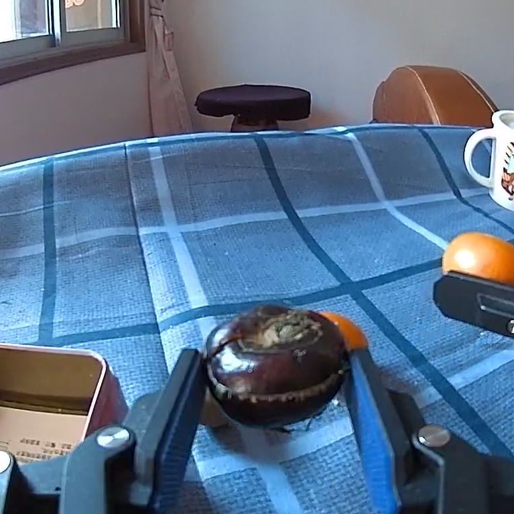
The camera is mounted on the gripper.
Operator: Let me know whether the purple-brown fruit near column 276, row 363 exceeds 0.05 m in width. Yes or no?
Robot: no
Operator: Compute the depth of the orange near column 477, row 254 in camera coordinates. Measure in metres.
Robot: roughly 0.144 m
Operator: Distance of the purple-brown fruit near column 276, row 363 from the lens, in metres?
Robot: roughly 0.104 m
